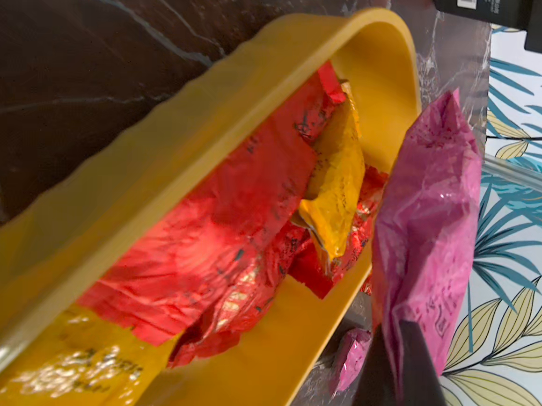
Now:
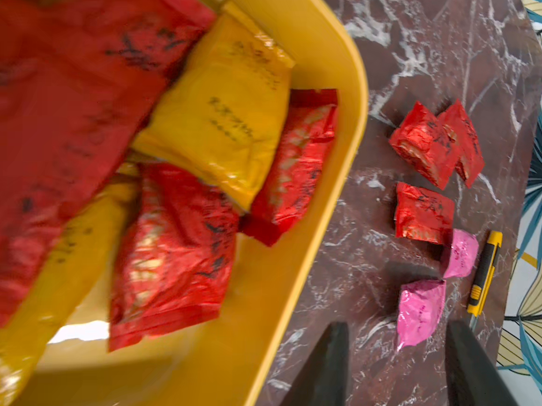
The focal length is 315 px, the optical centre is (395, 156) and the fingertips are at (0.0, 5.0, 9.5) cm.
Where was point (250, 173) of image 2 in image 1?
[340, 241]
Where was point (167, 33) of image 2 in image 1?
[322, 113]
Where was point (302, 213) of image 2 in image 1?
[344, 273]
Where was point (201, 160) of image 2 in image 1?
[323, 229]
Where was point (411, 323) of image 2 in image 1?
[349, 371]
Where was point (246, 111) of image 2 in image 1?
[351, 189]
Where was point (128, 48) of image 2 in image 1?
[303, 122]
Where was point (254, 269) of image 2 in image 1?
[285, 310]
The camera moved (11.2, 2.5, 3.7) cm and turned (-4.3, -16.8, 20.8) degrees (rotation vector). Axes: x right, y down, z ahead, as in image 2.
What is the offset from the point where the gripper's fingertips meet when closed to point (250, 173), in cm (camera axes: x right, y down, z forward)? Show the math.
Same point in image 1: (340, 241)
Lens distortion: small
Corrected for the turn = (340, 241) rotated by (4.3, 16.8, -20.8) degrees = (460, 214)
Disparity in x = 460 - 250 = 210 px
Pixels from centre = 460 - 395 = 65 px
Depth = (focal length * move right - pixels from centre * move ahead) / disparity = (315 * 11.2 - 65 * 3.7) / 210 = (3528 - 240.5) / 210 = 3287.5 / 210 = 15.7 cm
Right of the camera = (x - centre x) * depth / focal length = (250 - 395) * 15.7 / 315 = -7.2 cm
Down from the camera = (y - centre y) * depth / focal length = (173 - 156) * 15.7 / 315 = 0.8 cm
Offset = (right, down, depth) - fingertips = (-7.2, 0.8, 15.7) - (0.0, 5.0, 9.5) = (-7.2, -4.2, 6.2) cm
If I closed now, would that point be between the fingertips? no
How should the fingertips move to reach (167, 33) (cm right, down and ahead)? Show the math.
Same point in image 1: (322, 113)
Lens distortion: small
Corrected for the turn = (322, 113) rotated by (4.3, 16.8, -20.8) degrees = (399, 103)
Disparity in x = 399 - 167 = 232 px
Pixels from centre = 399 - 395 = 4 px
Depth = (focal length * move right - pixels from centre * move ahead) / disparity = (315 * 11.2 - 4 * 3.7) / 232 = (3528 - 14.8) / 232 = 3513.2 / 232 = 15.1 cm
Right of the camera ≈ -10.9 cm
Down from the camera ≈ -5.6 cm
Offset = (right, down, depth) - fingertips = (-10.9, -5.6, 15.1) - (0.0, 5.0, 9.5) = (-10.9, -10.6, 5.6) cm
If I closed now, would that point be between the fingertips? no
